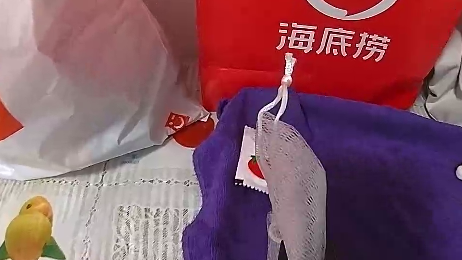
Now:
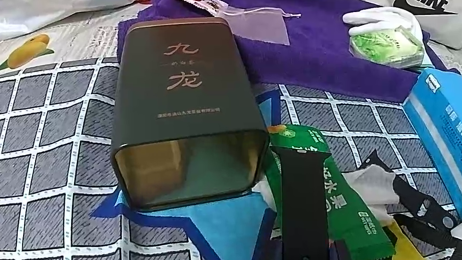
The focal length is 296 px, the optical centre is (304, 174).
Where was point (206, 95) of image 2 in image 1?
out of view
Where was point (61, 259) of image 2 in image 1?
out of view
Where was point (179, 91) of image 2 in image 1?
out of view
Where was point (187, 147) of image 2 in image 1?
out of view
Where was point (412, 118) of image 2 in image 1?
out of view
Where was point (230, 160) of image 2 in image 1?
out of view
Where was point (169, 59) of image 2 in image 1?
out of view
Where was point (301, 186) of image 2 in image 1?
out of view
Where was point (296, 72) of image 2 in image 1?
out of view
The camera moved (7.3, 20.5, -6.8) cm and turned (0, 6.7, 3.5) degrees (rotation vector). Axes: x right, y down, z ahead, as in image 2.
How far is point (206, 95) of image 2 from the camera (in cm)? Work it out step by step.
Match in image 1: out of view, so can't triangulate
Estimated depth ≈ 14.0 cm
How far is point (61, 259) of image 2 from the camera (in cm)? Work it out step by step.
Match in image 1: out of view, so can't triangulate
Estimated depth ≈ 12.0 cm
